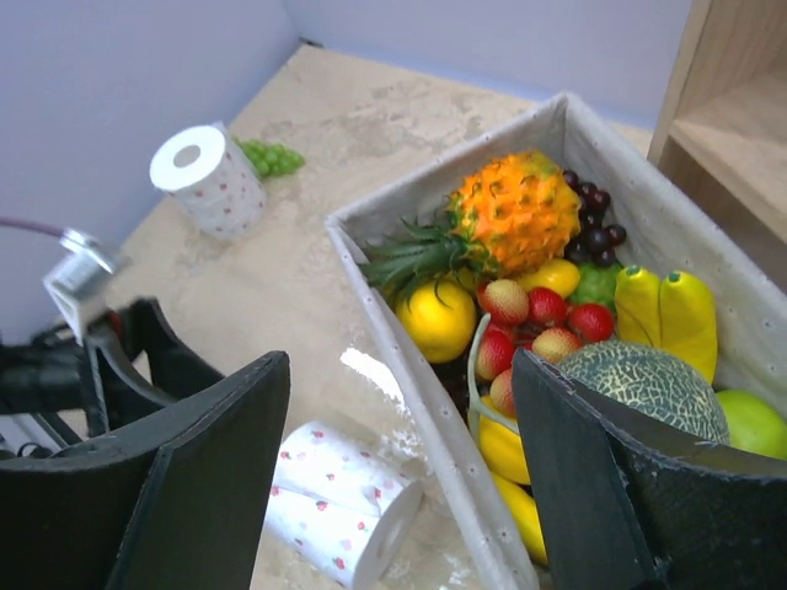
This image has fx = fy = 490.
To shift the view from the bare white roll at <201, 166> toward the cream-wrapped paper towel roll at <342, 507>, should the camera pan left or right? Right.
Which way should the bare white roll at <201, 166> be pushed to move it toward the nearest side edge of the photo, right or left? Left.
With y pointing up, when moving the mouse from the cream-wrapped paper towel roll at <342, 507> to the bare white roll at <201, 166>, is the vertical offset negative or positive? Positive.
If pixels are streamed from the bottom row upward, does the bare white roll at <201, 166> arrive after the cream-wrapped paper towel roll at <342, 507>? Yes.
